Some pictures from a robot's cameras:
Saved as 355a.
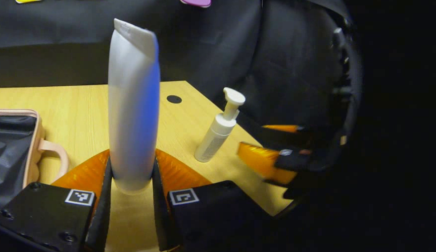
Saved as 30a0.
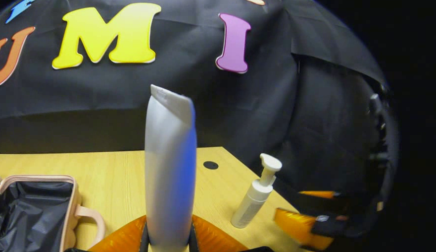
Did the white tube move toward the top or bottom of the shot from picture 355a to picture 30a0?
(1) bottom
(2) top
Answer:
(1)
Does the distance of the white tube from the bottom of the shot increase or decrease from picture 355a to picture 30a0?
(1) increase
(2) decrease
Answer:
(2)
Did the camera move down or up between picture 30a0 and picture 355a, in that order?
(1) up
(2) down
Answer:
(2)
